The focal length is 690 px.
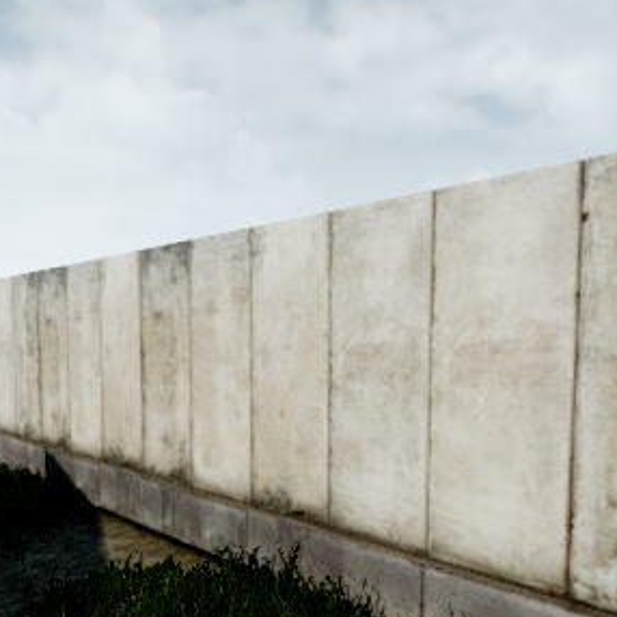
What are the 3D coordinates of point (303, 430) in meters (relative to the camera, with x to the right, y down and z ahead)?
(-0.06, 1.22, 6.65)

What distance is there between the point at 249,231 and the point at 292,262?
80cm

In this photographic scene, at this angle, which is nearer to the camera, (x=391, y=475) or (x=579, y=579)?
(x=579, y=579)

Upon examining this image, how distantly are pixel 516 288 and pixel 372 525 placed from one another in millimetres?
2432

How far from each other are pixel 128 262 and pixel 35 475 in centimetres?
420

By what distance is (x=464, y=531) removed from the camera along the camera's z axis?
5.16m

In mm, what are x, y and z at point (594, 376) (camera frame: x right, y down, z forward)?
(1871, 466, 4487)

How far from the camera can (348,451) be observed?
6.16 meters

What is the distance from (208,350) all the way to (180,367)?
66 cm

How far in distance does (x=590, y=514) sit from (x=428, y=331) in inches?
73.4

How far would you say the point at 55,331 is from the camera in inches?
449

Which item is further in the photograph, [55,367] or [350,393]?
[55,367]

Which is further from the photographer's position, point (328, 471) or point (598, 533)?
point (328, 471)

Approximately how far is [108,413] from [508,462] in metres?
6.60

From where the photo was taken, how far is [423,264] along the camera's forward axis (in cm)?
562

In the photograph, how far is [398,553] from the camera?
5628 millimetres

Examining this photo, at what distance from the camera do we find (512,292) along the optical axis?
4.99m

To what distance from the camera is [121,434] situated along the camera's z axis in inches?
376

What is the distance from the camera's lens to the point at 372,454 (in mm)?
5940

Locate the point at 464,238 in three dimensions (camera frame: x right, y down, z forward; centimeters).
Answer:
(118, -50, 534)

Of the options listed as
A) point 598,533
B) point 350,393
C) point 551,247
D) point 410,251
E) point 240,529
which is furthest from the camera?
point 240,529

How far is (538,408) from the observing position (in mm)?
4771

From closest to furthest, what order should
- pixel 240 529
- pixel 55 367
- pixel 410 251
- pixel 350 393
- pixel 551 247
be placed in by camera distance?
pixel 551 247 < pixel 410 251 < pixel 350 393 < pixel 240 529 < pixel 55 367
